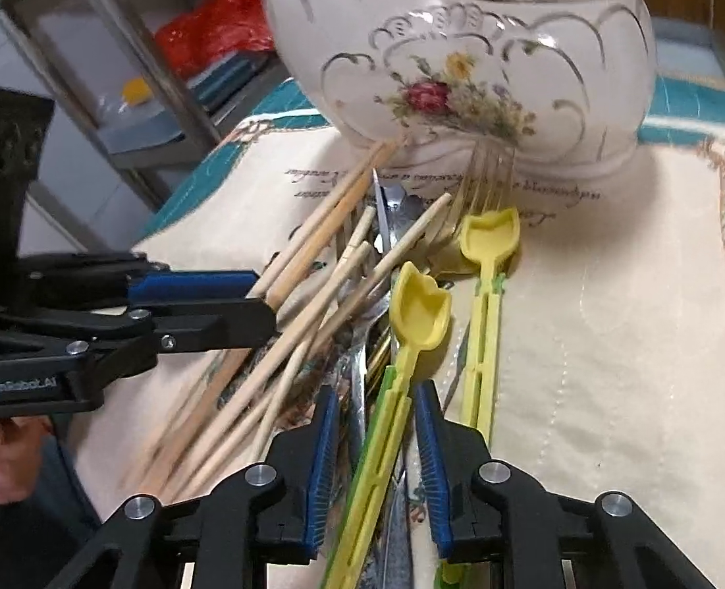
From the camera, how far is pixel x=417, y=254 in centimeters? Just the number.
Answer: 15.5
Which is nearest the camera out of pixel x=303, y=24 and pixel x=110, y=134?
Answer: pixel x=303, y=24
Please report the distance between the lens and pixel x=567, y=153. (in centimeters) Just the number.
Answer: 14.2
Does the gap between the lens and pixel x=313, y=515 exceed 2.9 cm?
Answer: yes
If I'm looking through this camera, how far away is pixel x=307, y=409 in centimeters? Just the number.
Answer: 14.6
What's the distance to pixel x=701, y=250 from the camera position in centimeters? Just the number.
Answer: 11.7
